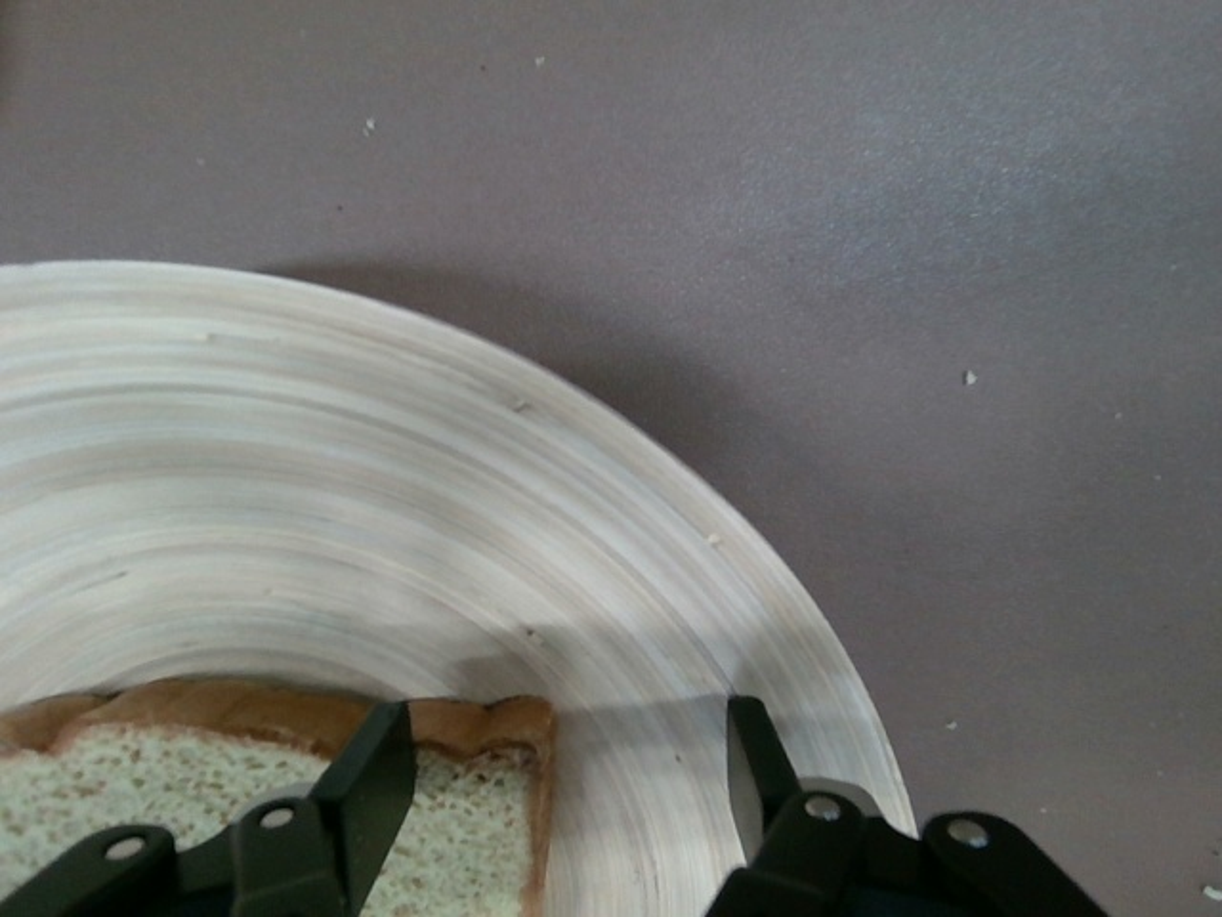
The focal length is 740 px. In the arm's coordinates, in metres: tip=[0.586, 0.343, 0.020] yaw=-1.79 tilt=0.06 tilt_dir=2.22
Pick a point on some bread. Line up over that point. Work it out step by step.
Bread: at (476, 812)
Spot straight below the gripper: (567, 730)
Error right in the image ≈ -0.020 m
Error up in the image ≈ -0.016 m
Image right, in the arm's axes = (cos(yaw), sin(yaw)) = (cos(-1.79), sin(-1.79)) = (-0.217, -0.976)
Image up, in the arm's axes = (-sin(yaw), cos(yaw)) = (0.976, -0.217)
Move = error right · image right + error up · image up = -0.020 · (-0.217, -0.976) + (-0.016) · (0.976, -0.217) = (-0.011, 0.023) m
New position = tip + move = (0.586, 0.343) + (-0.011, 0.023) = (0.575, 0.366) m
Length of the move = √((-0.011)² + 0.023²) = 0.025 m
Lined up before moving (within 0.02 m)? 0.025 ≥ 0.02, so no
